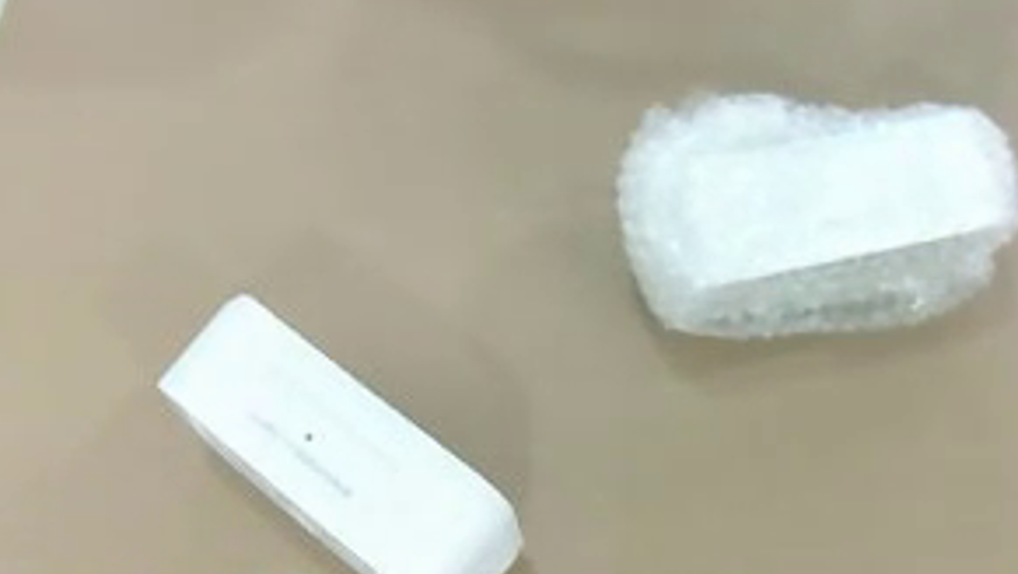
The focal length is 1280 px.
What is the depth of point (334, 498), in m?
0.411
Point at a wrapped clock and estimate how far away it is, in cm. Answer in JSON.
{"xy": [813, 218], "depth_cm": 46.3}
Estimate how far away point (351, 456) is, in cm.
41.9
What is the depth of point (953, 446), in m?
0.505
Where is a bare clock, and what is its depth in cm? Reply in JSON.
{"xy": [341, 463], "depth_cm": 41.7}
